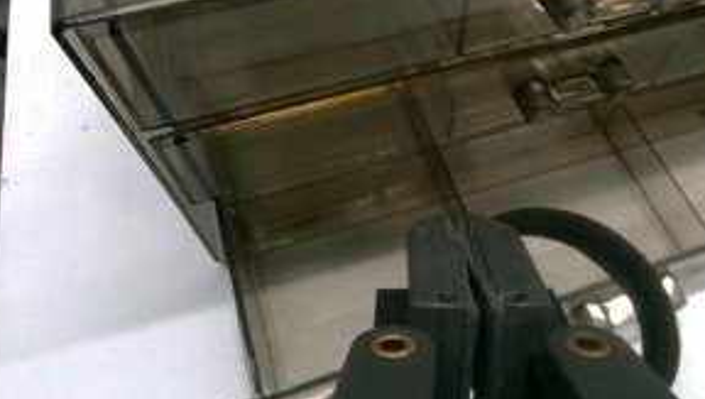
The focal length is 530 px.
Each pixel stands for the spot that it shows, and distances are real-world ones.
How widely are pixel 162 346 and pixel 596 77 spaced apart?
160mm

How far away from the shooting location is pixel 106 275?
0.19 m

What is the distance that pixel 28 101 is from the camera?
0.24m

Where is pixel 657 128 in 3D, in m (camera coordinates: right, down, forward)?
(0.123, -0.029, 0.205)

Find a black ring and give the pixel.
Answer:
(632, 272)

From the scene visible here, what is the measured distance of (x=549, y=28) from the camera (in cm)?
13.5

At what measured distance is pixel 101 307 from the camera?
0.610 ft

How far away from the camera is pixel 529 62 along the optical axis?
144 mm

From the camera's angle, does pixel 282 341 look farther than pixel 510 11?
Yes

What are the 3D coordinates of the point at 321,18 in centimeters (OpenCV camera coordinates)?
(-0.6, -3.9, 11.8)

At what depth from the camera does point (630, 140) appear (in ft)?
0.66

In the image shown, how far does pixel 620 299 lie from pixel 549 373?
99mm

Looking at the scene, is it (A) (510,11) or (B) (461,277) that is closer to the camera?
(B) (461,277)

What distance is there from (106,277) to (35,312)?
0.080ft

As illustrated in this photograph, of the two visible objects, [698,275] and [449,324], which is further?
[698,275]

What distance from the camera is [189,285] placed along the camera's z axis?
0.19 metres

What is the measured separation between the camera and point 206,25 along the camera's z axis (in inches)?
4.44

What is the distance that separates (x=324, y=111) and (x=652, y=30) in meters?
0.10
